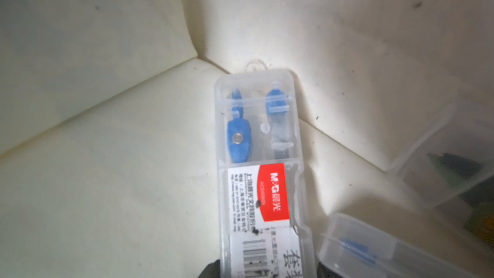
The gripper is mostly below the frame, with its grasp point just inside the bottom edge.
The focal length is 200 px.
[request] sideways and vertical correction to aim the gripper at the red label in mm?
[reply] 1 mm to the right / 39 mm up
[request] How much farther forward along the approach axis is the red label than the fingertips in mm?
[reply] 13 mm
